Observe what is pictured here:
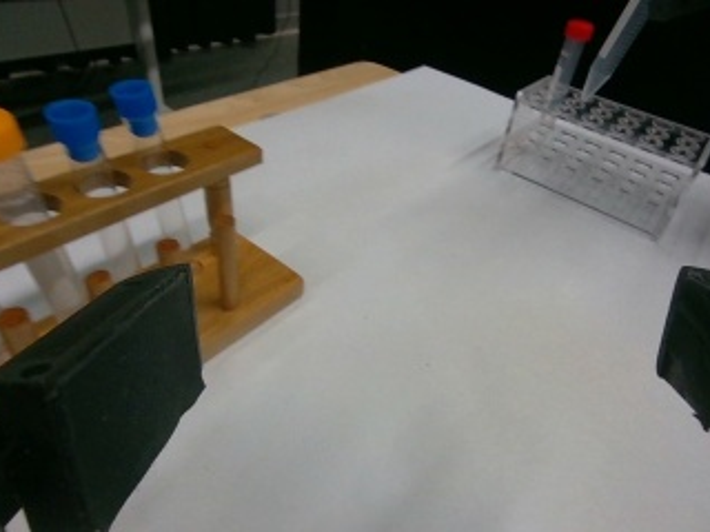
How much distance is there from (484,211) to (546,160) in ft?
0.322

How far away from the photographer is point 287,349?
264mm

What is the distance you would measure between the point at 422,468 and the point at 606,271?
0.719 ft

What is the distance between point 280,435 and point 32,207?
0.452ft

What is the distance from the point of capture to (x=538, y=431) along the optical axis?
238mm

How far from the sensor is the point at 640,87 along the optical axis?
2.774ft

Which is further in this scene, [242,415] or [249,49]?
[249,49]

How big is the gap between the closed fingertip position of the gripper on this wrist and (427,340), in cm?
17.1

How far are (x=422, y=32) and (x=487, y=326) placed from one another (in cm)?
120.1

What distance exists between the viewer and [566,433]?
23.8cm

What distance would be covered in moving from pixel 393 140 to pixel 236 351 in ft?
0.944

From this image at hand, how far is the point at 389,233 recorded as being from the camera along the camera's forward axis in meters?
0.353

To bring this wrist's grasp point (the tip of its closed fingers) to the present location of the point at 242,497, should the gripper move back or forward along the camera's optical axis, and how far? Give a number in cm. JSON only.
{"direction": "forward", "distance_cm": 8.9}

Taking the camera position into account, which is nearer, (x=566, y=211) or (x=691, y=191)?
(x=566, y=211)

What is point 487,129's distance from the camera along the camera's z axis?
0.517 metres

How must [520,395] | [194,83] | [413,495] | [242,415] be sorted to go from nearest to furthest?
[413,495] < [242,415] < [520,395] < [194,83]

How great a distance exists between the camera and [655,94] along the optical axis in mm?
830

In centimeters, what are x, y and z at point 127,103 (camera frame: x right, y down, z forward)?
(-9.3, -6.7, 20.3)

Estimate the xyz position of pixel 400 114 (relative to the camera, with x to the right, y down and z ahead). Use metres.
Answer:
(0.050, -0.165, 0.522)

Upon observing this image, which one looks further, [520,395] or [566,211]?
[566,211]

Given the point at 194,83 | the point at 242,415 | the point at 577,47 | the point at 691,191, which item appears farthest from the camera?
the point at 194,83

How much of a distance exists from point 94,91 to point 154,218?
72.03 inches

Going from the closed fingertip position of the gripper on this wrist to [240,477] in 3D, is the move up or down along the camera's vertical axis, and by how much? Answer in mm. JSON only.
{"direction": "down", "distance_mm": 83}

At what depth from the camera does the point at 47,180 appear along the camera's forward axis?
0.210 m

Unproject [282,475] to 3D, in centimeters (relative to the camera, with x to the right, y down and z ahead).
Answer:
(-3.1, 9.1, 21.1)

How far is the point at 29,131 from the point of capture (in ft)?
5.217

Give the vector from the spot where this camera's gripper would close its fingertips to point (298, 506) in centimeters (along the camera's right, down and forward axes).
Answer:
(-4.0, 9.2, 8.9)
